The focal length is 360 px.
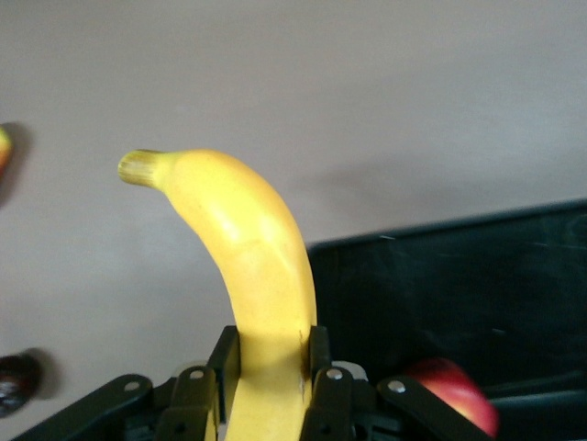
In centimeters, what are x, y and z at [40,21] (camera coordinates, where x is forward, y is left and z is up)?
(38.7, 28.0, 22.2)

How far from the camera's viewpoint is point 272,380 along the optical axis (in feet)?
0.46

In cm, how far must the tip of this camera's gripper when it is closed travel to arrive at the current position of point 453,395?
19.2

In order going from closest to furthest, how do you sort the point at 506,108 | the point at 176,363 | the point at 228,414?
1. the point at 228,414
2. the point at 506,108
3. the point at 176,363

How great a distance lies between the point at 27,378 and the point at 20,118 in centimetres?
28.3

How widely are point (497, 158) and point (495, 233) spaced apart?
0.07 metres

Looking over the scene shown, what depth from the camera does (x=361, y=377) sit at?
0.33m

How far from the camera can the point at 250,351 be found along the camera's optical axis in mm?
143

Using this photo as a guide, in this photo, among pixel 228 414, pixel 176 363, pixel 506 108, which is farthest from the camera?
pixel 176 363

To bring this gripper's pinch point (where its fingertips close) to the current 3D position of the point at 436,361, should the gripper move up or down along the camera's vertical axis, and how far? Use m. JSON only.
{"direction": "down", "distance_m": 0.060}

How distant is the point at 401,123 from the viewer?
1.114 feet

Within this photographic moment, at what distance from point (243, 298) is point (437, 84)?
0.967ft

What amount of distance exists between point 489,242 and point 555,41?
0.19 meters

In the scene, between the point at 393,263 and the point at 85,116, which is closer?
the point at 393,263

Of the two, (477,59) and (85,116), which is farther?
(85,116)

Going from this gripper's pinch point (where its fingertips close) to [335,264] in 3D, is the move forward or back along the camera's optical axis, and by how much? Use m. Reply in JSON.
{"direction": "forward", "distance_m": 0.188}

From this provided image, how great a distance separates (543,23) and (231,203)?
0.35m

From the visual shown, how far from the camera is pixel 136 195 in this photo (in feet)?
1.24

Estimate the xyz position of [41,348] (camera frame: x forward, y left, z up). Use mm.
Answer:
(403, 292, -142)

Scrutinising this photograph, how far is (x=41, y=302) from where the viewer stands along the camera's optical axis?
15.77 inches

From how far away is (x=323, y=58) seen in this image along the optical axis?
34.7cm

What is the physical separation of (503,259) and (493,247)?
0.047ft

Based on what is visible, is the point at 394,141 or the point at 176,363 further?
the point at 176,363

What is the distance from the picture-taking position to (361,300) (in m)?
0.35

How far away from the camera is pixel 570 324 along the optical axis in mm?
324

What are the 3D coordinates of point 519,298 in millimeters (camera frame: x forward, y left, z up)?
(329, -208, -69)

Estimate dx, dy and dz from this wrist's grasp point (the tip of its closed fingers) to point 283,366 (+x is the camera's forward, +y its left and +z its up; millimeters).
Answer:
(-24, -5, 6)
